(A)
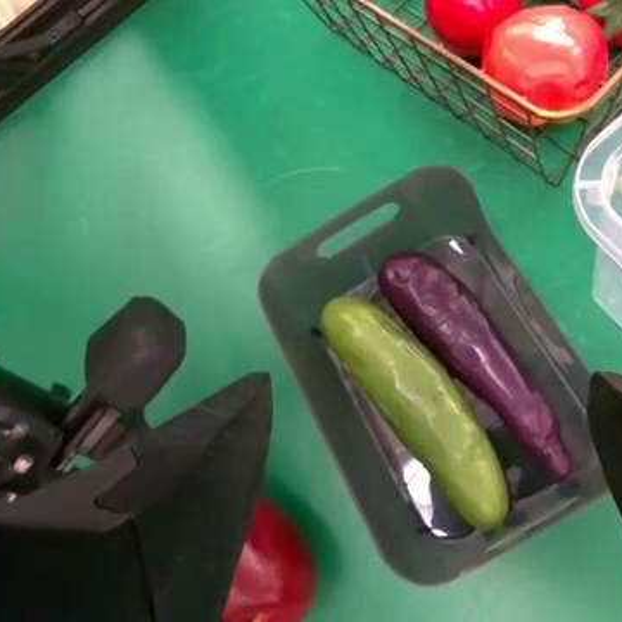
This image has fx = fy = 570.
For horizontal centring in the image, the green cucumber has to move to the left.
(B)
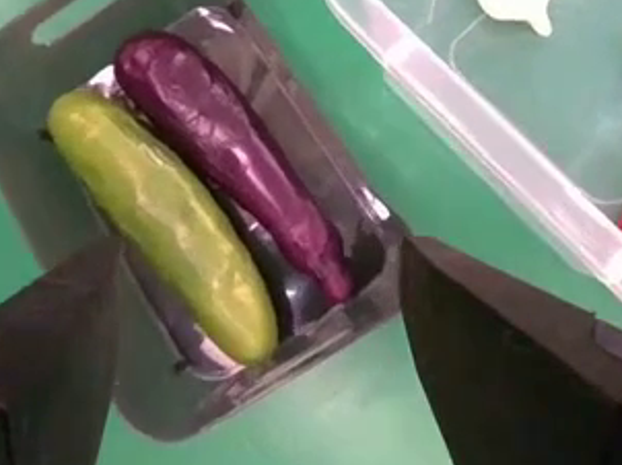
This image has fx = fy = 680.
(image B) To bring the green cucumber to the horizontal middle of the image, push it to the right.
